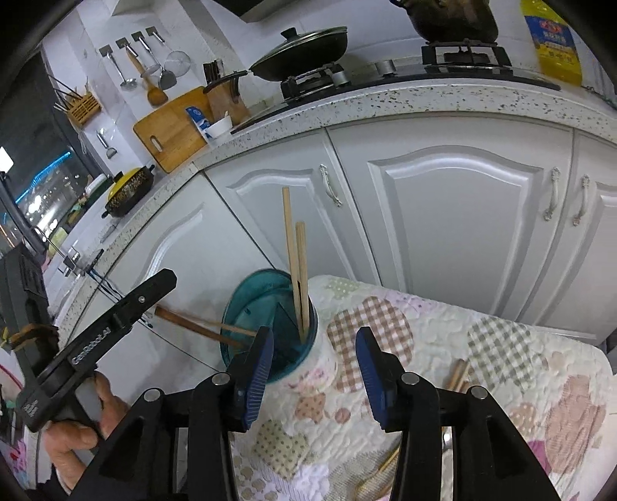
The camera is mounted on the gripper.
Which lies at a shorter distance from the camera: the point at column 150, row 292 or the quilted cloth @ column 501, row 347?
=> The point at column 150, row 292.
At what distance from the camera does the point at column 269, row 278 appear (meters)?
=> 0.27 meters.
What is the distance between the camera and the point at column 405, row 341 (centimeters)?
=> 29 centimeters.
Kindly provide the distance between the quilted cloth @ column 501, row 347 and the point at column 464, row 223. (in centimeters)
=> 26 centimeters.
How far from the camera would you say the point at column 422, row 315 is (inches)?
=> 12 inches.
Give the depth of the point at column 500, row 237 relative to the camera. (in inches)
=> 14 inches.
